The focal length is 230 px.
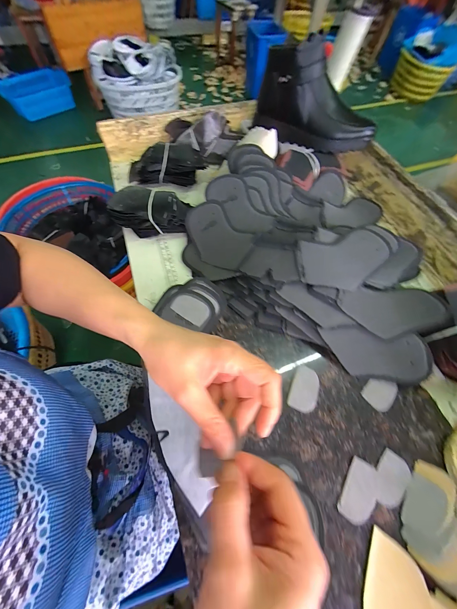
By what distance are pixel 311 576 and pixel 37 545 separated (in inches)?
7.38

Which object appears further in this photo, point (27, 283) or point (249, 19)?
point (249, 19)

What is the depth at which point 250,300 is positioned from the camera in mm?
365

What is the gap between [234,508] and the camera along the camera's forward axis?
152 mm

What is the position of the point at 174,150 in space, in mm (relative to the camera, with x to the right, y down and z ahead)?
(-114, -328, 496)

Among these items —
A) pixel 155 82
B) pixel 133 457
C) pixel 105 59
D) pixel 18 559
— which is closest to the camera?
pixel 18 559

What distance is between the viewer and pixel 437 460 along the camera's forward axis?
28.5 centimetres

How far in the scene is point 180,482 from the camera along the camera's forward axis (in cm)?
25.2

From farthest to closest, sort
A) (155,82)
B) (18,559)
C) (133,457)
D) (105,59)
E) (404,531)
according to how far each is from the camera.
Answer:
(155,82), (105,59), (133,457), (404,531), (18,559)

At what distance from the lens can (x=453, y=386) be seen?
349 millimetres

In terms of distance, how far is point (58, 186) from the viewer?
1094mm

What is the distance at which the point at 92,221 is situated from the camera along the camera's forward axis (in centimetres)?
105.9

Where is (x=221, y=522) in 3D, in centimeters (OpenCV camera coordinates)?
(-0.4, 13.8, 14.8)

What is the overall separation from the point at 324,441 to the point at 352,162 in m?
0.621

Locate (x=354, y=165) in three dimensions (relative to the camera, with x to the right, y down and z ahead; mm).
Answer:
(310, -344, 574)

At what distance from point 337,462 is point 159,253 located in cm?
42.5

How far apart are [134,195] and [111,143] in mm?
220

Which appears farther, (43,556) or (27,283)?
(27,283)

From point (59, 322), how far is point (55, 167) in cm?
138.9

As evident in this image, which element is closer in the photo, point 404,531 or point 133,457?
point 404,531

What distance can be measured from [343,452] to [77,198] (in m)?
1.396

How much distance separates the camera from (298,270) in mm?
338

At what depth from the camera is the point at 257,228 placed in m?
0.393
